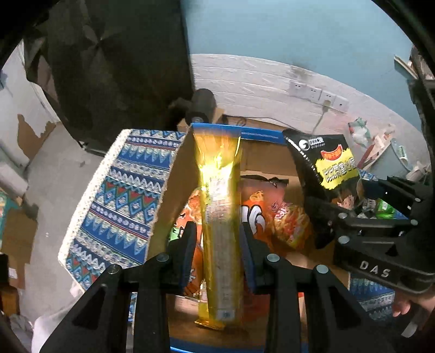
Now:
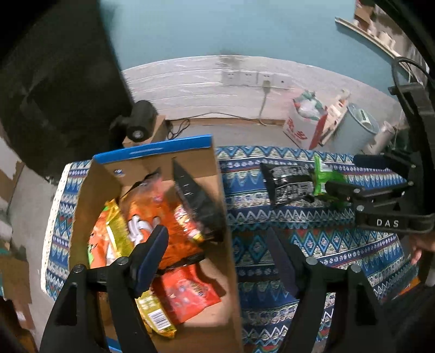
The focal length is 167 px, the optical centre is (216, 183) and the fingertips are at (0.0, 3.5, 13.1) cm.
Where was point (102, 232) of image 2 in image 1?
[196, 215]
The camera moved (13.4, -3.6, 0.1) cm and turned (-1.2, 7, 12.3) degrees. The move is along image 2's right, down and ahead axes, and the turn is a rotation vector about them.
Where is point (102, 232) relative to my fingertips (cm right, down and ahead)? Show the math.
Same point in image 1: (196, 215)
Lens distortion: too large to triangulate
Depth: about 20.3 cm
Right of the camera: about -17.3 cm
Down from the camera: about 7.6 cm
From the fingertips = (right, down, depth) - fingertips = (-17.3, 7.6, 20.3) - (0.0, 3.5, 13.1) = (-17.3, 4.1, 7.2) cm
Between the fingers? no
